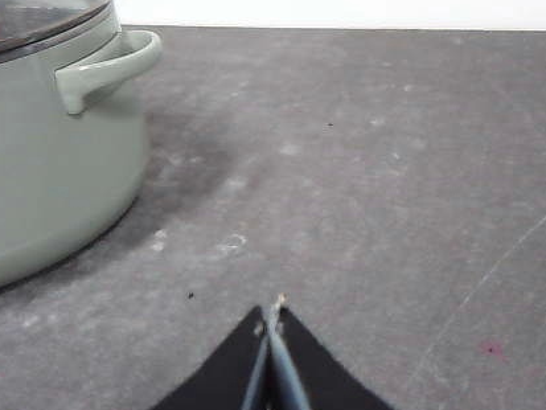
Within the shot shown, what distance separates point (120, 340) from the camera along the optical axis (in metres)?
0.31

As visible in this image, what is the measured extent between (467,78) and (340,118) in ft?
0.49

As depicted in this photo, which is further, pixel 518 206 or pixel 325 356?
pixel 518 206

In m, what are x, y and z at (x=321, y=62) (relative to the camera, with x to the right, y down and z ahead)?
(0.054, -0.156, 0.653)

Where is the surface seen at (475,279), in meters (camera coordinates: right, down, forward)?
(0.112, 0.041, 0.332)

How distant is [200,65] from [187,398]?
61.9cm

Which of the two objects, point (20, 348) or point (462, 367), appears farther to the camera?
point (20, 348)

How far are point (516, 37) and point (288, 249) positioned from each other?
0.47m

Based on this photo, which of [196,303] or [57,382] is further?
[196,303]

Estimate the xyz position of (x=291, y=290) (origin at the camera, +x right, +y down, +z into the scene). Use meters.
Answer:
(0.010, 0.048, 0.333)

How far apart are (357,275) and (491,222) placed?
9.9cm

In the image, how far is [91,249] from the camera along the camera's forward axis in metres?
0.38

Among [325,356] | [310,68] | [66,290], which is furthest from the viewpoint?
[310,68]

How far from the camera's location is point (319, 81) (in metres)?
0.61

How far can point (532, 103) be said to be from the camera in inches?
20.63

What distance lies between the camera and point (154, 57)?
329 millimetres

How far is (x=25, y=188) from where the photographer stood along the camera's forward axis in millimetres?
309

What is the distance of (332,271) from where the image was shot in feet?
1.13

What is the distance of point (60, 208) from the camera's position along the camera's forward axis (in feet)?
1.07

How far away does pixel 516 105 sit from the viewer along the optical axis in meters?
0.52

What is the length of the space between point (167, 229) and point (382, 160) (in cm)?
17.4

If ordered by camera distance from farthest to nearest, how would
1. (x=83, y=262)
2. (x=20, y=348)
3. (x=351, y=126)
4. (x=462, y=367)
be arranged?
(x=351, y=126) > (x=83, y=262) > (x=20, y=348) > (x=462, y=367)

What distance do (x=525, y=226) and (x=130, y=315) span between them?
24.2cm
